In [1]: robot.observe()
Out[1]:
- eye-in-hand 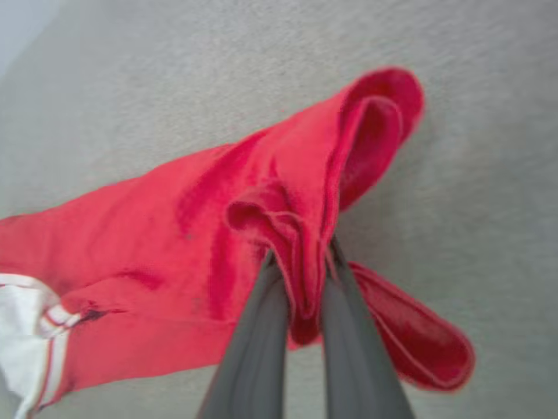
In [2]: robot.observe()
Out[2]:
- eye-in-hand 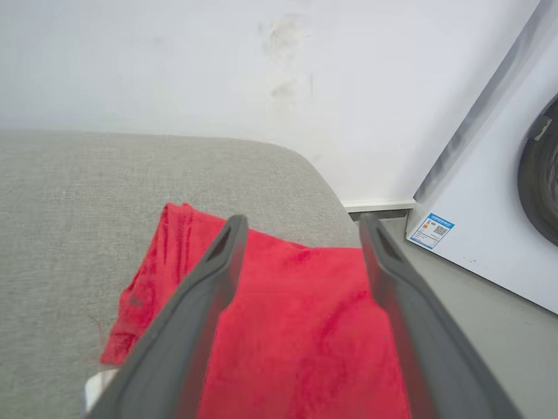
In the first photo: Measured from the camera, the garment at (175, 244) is 18.6cm away.
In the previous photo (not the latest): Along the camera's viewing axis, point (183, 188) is 18.0cm out.
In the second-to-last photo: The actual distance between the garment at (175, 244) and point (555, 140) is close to 21.0cm.
